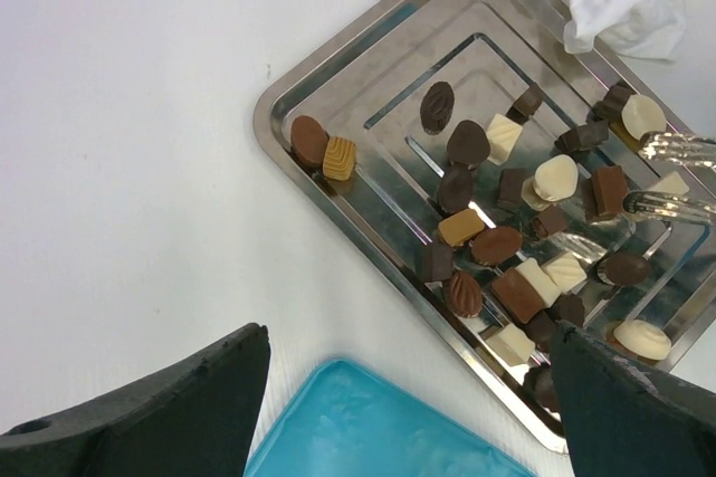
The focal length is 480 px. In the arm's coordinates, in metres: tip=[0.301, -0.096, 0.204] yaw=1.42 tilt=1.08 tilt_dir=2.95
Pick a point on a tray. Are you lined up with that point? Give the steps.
Tray: pixel (458, 57)
Spot straight below the gripper: (388, 349)
Gap right in the picture: about 0.053 m
Gap up in the picture: about 0.225 m
Picture right, in the arm's axes = (cos(yaw), sin(yaw)) = (cos(1.42), sin(1.42)) = (0.150, 0.989)
Picture up, in the arm's axes = (-sin(yaw), cos(yaw)) = (-0.989, 0.150)
Move = gap right * picture right + gap up * picture up = 0.053 * (0.150, 0.989) + 0.225 * (-0.989, 0.150) = (-0.215, 0.086) m
New position = tip + move = (0.301, -0.096) + (-0.215, 0.086) = (0.086, -0.010) m
Distance to move = sqrt((-0.215)^2 + 0.086^2) = 0.232 m
Lined up (within 0.02 m)? 0.232 >= 0.02, so no
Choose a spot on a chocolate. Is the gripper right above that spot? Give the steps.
Chocolate: pixel (497, 245)
Spot straight below the gripper: (388, 349)
Gap right in the picture: about 0.075 m
Gap up in the picture: about 0.071 m
Picture right, in the arm's axes = (cos(yaw), sin(yaw)) = (cos(1.42), sin(1.42)) = (0.150, 0.989)
Picture up, in the arm's axes = (-sin(yaw), cos(yaw)) = (-0.989, 0.150)
Move = gap right * picture right + gap up * picture up = 0.075 * (0.150, 0.989) + 0.071 * (-0.989, 0.150) = (-0.059, 0.085) m
New position = tip + move = (0.301, -0.096) + (-0.059, 0.085) = (0.242, -0.011) m
Distance to move = sqrt((-0.059)^2 + 0.085^2) = 0.103 m
Lined up (within 0.02 m)? 0.103 >= 0.02, so no
